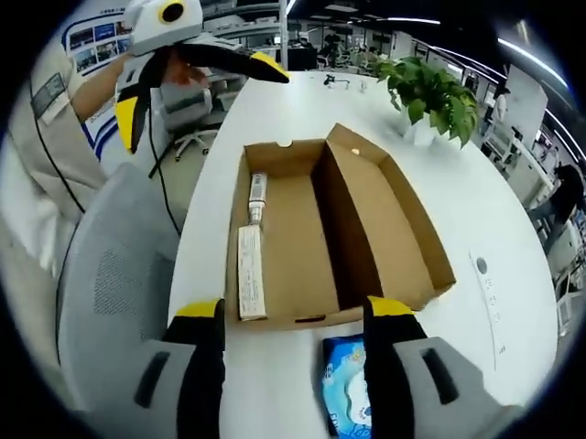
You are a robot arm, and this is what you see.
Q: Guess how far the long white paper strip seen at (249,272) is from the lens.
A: approx. 20.8 cm
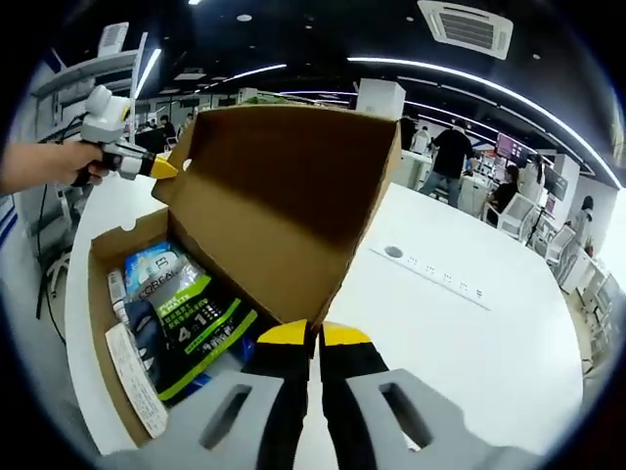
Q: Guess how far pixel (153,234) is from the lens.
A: approx. 26.1 cm
